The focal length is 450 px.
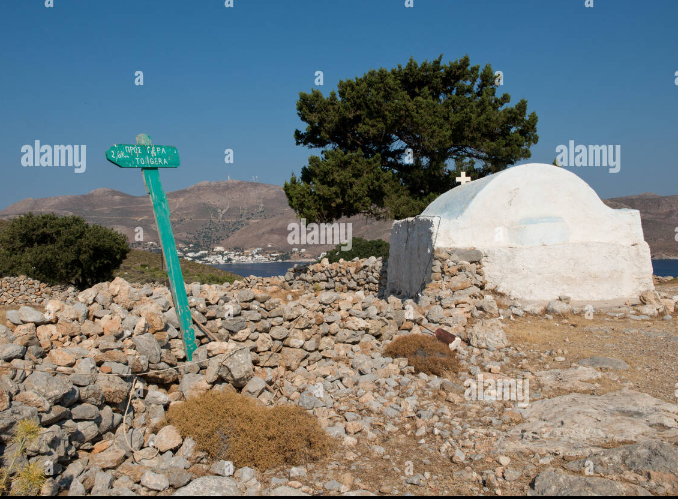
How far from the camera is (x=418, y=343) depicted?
6.63 metres

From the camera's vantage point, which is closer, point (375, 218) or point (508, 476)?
point (508, 476)

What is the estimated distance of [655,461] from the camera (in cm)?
353

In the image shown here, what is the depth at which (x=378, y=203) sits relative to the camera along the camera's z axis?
2018cm

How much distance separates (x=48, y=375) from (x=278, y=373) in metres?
2.91

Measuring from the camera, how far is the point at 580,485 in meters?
3.34

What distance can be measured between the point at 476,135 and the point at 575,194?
10.4 meters

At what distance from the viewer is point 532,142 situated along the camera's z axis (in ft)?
67.7

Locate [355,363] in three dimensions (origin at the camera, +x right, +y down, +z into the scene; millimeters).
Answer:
(236, 1655, 6440)

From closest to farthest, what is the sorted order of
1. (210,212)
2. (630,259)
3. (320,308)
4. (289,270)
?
(320,308)
(630,259)
(289,270)
(210,212)

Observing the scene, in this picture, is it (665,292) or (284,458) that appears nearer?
(284,458)

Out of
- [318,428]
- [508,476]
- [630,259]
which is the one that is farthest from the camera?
[630,259]

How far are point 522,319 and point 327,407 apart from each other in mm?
4793

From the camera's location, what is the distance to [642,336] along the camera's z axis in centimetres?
746

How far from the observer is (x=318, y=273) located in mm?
16385

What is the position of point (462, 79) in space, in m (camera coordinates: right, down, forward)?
(5.91, -8.14, 21.86)

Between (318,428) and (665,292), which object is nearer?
(318,428)

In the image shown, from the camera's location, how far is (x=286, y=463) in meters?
4.01

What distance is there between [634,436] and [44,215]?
28.2 meters

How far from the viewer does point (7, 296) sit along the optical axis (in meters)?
18.5

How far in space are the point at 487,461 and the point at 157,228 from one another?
4.51 m
